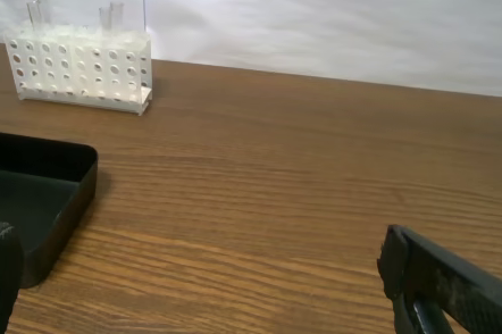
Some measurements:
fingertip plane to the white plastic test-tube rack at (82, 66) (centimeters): 38.2
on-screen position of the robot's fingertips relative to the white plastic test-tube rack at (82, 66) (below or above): below
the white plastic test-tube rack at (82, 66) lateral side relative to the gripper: left
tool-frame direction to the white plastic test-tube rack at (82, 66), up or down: down
